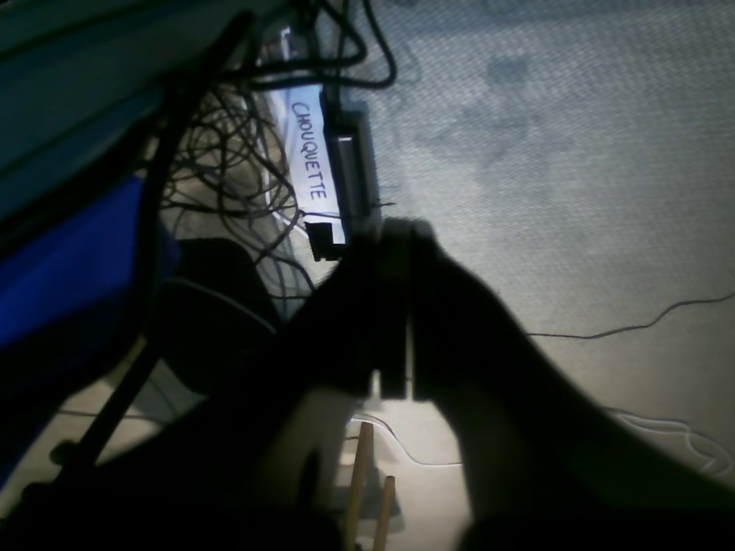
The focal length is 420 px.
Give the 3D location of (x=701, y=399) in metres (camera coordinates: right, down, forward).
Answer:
(0.746, 0.278, 0.875)

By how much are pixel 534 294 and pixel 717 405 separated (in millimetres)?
567

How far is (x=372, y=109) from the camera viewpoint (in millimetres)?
584

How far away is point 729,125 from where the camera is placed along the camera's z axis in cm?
54.1

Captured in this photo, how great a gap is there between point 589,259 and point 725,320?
31.9 cm

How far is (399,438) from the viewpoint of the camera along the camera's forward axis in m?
1.161

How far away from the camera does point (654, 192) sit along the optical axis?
1.994 ft

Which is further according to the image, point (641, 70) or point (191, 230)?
point (191, 230)

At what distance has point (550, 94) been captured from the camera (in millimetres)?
546

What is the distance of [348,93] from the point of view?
57.5 cm

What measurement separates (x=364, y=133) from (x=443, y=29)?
16.2 cm

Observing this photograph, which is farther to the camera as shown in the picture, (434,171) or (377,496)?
(377,496)

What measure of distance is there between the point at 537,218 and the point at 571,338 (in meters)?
0.296

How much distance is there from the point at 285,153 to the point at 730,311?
835mm

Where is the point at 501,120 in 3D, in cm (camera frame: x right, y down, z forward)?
(18.7, -21.7, 57.3)

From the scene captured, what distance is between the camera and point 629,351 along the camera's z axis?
2.658 feet

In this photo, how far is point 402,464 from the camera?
4.037 feet

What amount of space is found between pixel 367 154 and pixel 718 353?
806 millimetres

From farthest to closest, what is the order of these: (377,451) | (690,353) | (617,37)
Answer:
1. (377,451)
2. (690,353)
3. (617,37)

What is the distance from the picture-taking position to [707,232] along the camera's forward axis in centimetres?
63.8

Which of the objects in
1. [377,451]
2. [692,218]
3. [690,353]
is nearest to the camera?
[692,218]

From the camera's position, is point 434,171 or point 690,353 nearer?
point 434,171

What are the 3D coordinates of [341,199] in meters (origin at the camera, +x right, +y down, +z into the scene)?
(-0.036, -0.108, 0.603)
